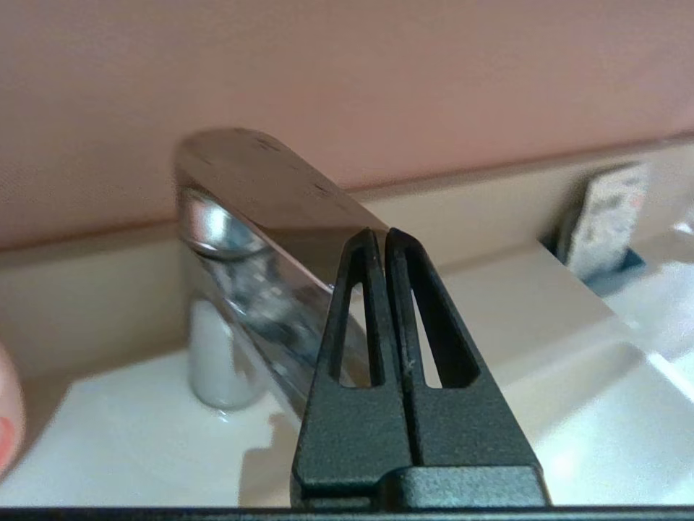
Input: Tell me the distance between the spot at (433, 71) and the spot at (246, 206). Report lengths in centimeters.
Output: 16.3
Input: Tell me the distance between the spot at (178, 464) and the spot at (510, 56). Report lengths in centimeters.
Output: 29.0
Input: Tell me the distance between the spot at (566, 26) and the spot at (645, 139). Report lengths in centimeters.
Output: 18.6
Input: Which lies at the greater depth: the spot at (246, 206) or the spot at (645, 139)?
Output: spot at (645, 139)
